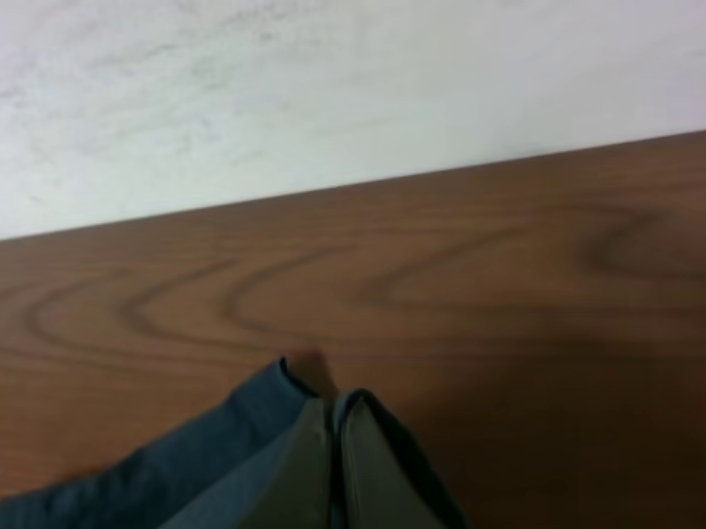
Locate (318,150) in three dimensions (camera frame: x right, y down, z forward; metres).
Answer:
(-0.026, -0.084, 0.350)

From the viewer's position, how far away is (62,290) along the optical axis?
1.357 ft

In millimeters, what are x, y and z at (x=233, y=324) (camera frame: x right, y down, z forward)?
(-83, 41, 328)

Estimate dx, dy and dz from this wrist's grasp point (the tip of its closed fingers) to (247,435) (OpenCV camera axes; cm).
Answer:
(-5.6, 6.3, 17.4)

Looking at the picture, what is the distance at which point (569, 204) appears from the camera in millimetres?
303

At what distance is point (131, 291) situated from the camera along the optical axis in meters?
0.383

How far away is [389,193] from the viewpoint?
1.181ft

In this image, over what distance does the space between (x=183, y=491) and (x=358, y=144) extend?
0.812ft

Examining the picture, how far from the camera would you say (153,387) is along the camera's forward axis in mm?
316

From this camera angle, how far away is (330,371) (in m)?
0.283

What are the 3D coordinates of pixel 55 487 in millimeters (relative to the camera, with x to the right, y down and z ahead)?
(-185, 139, 287)

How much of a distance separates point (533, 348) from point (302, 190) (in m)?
0.214

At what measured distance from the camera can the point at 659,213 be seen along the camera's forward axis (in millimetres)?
281

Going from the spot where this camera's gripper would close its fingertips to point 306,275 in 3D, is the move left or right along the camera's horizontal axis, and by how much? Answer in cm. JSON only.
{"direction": "left", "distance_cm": 2.9}

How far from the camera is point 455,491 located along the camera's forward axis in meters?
0.224

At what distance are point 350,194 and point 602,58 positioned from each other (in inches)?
7.27

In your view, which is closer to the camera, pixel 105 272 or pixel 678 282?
pixel 678 282

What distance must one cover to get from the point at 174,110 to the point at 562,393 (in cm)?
30.5

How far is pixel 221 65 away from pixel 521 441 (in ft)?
0.918

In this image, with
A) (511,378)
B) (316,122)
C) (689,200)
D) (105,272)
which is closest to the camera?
(511,378)

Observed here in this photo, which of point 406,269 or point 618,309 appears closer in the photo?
point 618,309

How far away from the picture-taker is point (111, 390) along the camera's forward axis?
12.81 inches

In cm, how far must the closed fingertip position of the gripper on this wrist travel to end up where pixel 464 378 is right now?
17.4

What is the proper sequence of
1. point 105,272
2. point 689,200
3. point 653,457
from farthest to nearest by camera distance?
1. point 105,272
2. point 689,200
3. point 653,457

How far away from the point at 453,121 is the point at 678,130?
0.137 m

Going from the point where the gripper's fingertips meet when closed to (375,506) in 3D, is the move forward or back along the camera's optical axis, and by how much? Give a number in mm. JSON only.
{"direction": "back", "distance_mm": 38}
